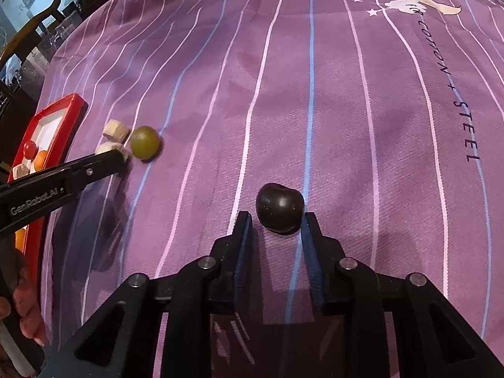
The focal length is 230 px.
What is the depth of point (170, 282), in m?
0.067
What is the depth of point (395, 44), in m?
0.175
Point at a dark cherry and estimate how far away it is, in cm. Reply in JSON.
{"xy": [279, 207], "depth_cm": 11.3}
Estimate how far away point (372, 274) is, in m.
0.068
